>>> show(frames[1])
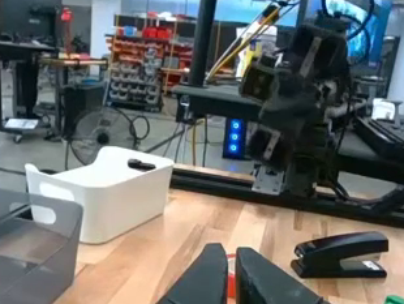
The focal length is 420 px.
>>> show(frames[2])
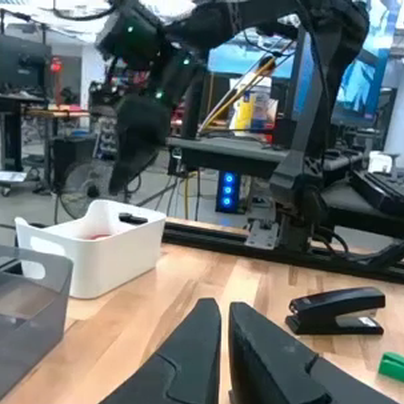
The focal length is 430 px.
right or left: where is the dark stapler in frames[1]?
right
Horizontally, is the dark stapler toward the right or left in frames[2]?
right
